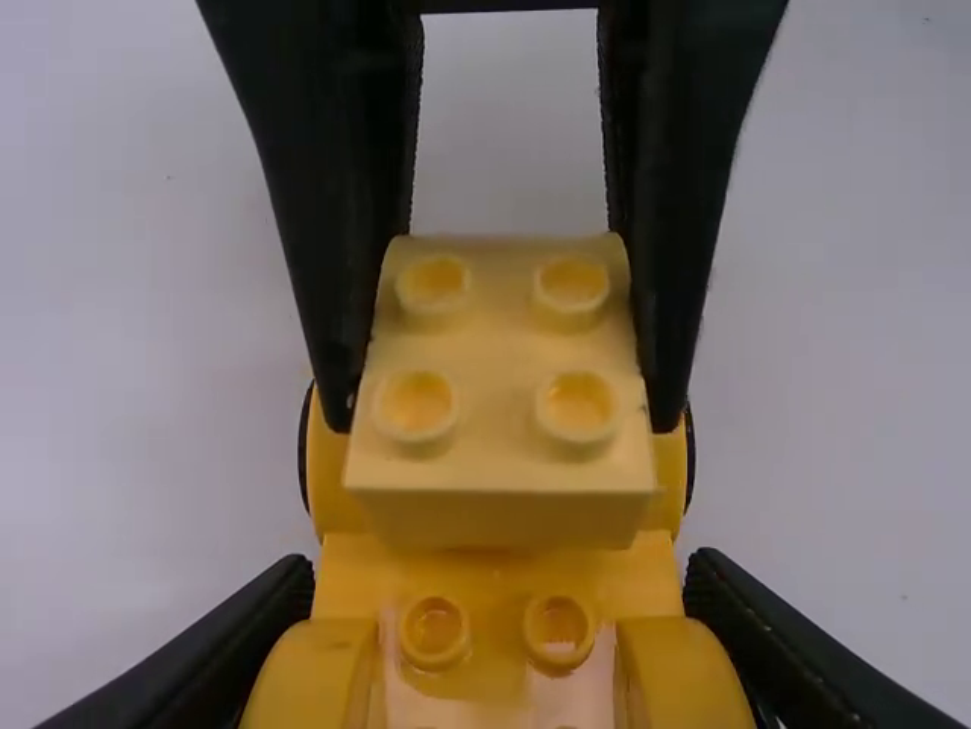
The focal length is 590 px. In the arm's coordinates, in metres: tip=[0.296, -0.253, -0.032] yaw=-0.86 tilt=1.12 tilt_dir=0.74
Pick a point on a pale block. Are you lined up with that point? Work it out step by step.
Pale block: pixel (493, 395)
Spot straight below the gripper: (501, 585)
Gap right in the image ≈ 0.002 m
Gap up in the image ≈ 0.010 m
Image right, in the arm's axes = (cos(yaw), sin(yaw)) = (cos(-0.86), sin(-0.86)) = (0.652, -0.758)
Image up, in the arm's axes = (-sin(yaw), cos(yaw)) = (0.758, 0.652)
Move = gap right × image right + gap up × image up = 0.002 × (0.652, -0.758) + 0.010 × (0.758, 0.652) = (0.009, 0.005) m
New position = tip + move = (0.296, -0.253) + (0.009, 0.005) = (0.305, -0.248) m
Length of the move = √(0.009² + 0.005²) = 0.010 m
Lined up (within 0.02 m)? 0.010 < 0.02, so yes
